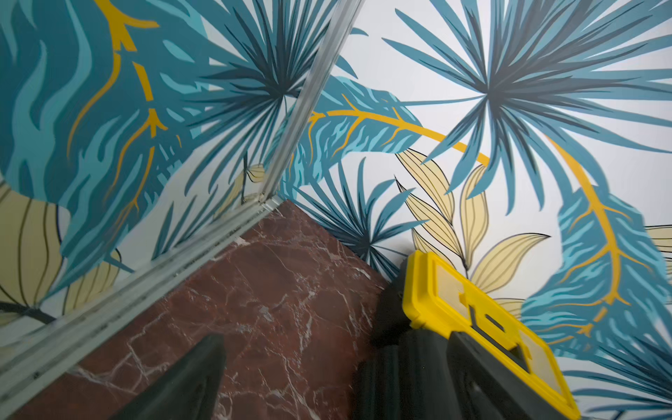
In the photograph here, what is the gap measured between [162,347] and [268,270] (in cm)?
20.0

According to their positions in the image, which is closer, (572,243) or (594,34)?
(594,34)

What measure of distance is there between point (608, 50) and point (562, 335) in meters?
0.565

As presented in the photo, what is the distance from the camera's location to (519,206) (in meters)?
0.489

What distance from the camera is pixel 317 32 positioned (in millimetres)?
425

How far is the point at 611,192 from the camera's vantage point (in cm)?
43.0

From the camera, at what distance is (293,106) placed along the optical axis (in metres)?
0.534

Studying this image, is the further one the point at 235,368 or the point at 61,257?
the point at 235,368

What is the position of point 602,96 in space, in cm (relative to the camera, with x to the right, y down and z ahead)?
(44.2, -17.5, 38.7)

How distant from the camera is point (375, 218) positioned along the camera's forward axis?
614mm

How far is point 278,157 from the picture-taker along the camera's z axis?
0.603m

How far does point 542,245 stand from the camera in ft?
1.648

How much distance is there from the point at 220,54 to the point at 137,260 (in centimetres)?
32.6

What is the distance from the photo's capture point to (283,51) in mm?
380

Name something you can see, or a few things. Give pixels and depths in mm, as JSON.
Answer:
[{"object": "yellow toolbox", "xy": [472, 309], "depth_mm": 440}]

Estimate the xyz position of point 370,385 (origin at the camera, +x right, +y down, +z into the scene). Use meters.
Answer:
(0.057, 0.265, 0.376)

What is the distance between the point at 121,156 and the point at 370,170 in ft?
1.476

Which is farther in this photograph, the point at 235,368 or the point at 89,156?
the point at 235,368
